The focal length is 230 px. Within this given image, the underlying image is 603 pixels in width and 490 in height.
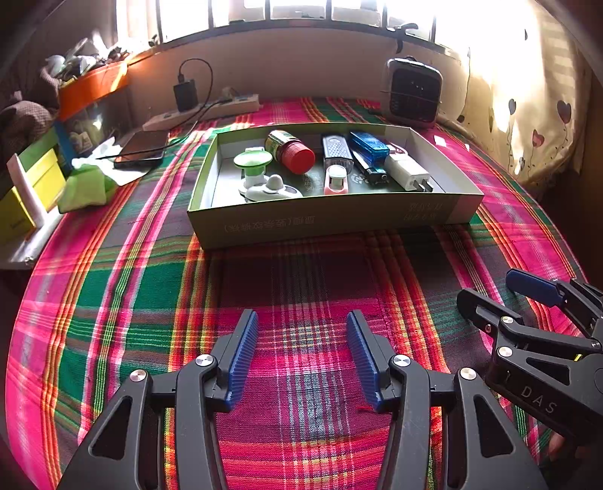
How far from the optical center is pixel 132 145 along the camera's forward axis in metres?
0.26

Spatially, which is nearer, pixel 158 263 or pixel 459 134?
pixel 158 263

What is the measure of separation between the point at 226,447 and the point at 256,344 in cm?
6.0

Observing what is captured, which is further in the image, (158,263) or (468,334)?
(158,263)

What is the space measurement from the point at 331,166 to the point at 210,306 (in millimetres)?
149

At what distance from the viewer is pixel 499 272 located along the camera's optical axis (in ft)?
0.48

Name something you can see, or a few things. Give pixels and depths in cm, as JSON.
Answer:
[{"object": "silver case", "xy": [336, 153], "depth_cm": 20.4}, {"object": "phone", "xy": [141, 149], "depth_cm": 25.9}, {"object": "shallow green cardboard box", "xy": [328, 221], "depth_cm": 15.6}, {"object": "blue case", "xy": [368, 147], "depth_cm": 21.8}, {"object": "white charger plug", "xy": [407, 172], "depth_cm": 19.6}, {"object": "red-capped bottle", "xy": [291, 151], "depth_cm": 20.0}]

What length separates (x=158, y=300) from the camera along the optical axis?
0.440 ft

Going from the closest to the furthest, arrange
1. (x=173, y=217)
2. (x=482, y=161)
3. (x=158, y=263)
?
(x=158, y=263) < (x=173, y=217) < (x=482, y=161)

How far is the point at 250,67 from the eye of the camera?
0.41 metres

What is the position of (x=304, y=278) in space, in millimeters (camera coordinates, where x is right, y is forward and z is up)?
(2, 147, -14)

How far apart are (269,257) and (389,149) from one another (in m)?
0.17

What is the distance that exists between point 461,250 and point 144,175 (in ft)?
1.20

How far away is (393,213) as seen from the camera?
0.16 meters

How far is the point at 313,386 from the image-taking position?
10.4 cm

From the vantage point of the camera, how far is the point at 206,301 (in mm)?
135

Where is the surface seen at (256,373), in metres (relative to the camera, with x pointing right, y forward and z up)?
(-0.023, 0.108, -0.061)

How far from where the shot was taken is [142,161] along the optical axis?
0.788ft
